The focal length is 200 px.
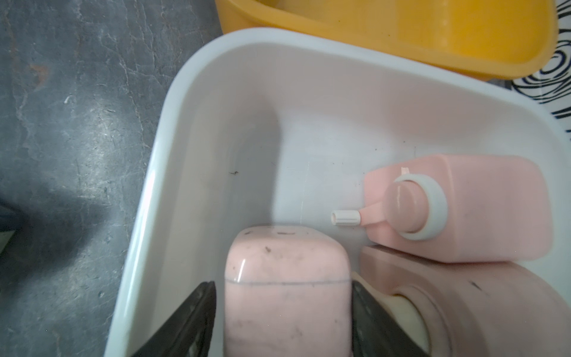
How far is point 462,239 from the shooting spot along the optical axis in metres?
0.095

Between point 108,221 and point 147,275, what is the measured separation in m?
0.093

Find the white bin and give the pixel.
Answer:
[216,124]

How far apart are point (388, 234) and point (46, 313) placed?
0.757 ft

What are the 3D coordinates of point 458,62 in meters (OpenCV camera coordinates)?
(0.107, -0.064, 0.119)

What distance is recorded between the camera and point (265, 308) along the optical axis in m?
0.074

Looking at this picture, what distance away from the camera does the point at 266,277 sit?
0.075m

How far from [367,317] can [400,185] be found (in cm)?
7.2

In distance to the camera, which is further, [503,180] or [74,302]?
[74,302]

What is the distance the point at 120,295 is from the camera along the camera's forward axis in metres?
0.077

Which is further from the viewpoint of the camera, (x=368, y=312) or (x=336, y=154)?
(x=336, y=154)

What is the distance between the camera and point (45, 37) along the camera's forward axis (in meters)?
0.150

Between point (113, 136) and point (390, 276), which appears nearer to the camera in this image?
point (390, 276)

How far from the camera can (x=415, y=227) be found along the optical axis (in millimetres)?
106

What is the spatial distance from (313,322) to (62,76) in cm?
22.6

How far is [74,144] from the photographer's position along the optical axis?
14.5 centimetres

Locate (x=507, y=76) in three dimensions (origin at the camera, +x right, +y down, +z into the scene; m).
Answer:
(0.144, -0.060, 0.126)

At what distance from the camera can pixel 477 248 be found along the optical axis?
9.6 cm
